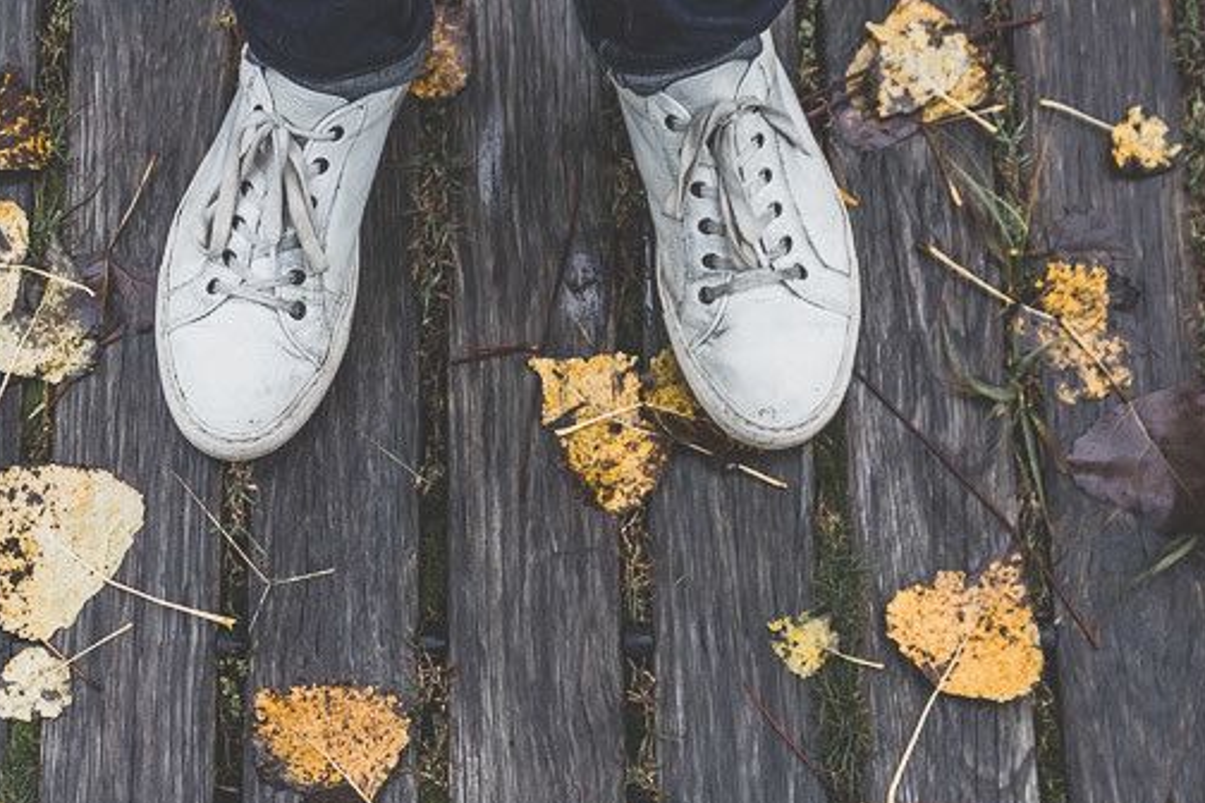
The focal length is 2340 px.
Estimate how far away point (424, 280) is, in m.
1.543
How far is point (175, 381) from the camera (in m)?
1.485
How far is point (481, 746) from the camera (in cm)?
147.3
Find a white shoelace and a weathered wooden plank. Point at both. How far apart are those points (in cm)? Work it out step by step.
White shoelace: at (268, 209), depth ~ 146.7 cm
Weathered wooden plank: at (512, 469), depth ~ 151.1 cm
Offset in the image plane ~ 22.6 cm
Depth offset = 151.1 - 146.7 = 4.4 cm
Total distance = sqrt(offset in the image plane**2 + depth offset**2) = sqrt(22.6**2 + 4.4**2) = 23.0 cm
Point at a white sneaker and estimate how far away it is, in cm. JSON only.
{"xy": [749, 247], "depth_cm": 146.8}
